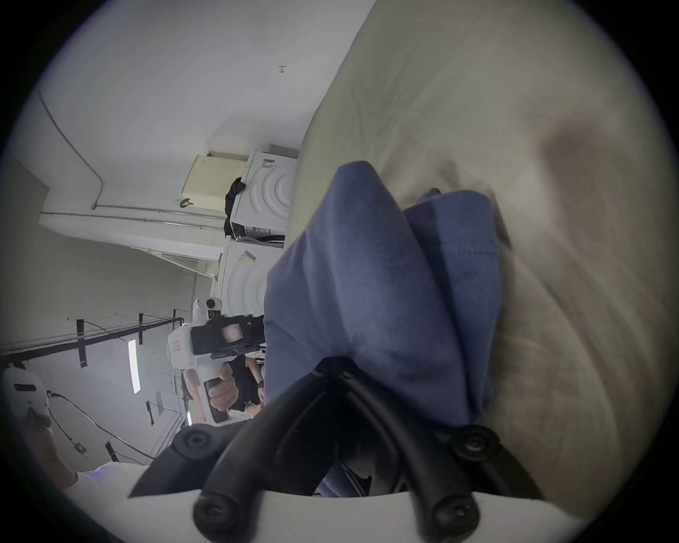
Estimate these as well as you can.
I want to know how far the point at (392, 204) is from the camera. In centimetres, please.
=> 7.7 centimetres
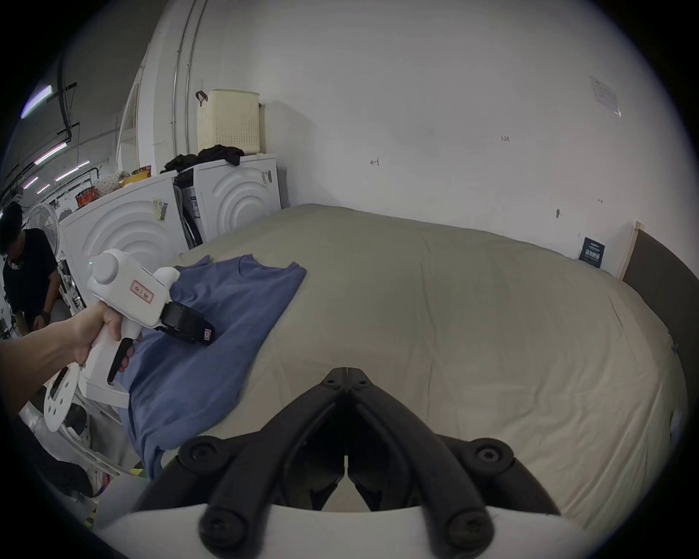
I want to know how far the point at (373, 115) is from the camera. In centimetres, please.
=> 84.1 centimetres
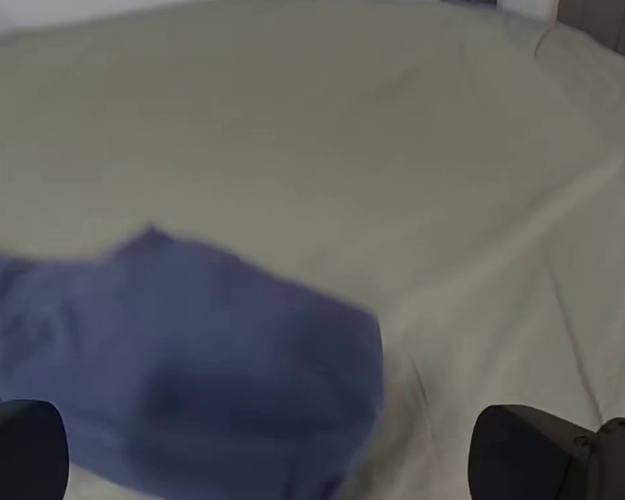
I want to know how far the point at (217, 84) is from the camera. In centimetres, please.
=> 45.3 centimetres
